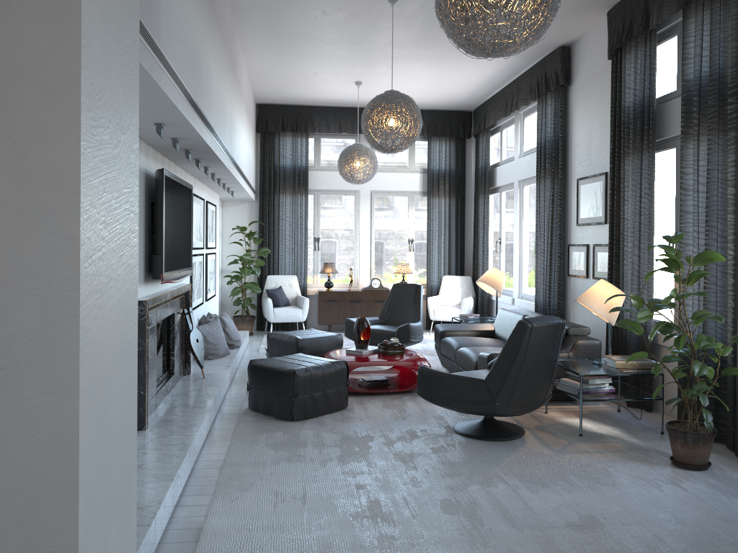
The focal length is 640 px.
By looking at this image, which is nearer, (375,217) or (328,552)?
(328,552)

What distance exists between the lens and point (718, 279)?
13.4 ft

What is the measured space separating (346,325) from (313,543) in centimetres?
439

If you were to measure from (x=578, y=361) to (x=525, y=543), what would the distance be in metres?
2.30

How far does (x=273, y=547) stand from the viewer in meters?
2.62

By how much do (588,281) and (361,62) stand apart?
11.2 ft

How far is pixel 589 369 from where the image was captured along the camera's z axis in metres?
4.40

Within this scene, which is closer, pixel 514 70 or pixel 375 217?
pixel 514 70

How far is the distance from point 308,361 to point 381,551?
7.63 ft

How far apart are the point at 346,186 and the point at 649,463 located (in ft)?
21.4

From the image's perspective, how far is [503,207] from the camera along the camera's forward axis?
869 cm

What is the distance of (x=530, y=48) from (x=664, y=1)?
6.86 ft

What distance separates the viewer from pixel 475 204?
9.44 metres

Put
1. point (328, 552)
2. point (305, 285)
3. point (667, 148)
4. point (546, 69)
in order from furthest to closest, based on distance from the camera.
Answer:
point (305, 285) > point (546, 69) > point (667, 148) > point (328, 552)

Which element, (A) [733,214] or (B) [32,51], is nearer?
(B) [32,51]

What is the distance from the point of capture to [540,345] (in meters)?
3.89

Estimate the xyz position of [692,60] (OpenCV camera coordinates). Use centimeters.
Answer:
(221, -130, 436)

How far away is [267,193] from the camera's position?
30.3 feet

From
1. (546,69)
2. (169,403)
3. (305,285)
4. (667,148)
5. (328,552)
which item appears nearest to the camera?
(328,552)

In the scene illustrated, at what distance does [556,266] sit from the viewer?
21.8ft

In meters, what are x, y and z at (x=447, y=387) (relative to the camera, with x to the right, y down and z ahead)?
(0.50, 0.87, 4.07)

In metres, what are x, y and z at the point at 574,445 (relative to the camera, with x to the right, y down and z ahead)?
(1.29, 1.22, 4.02)

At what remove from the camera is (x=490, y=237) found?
9.27 m
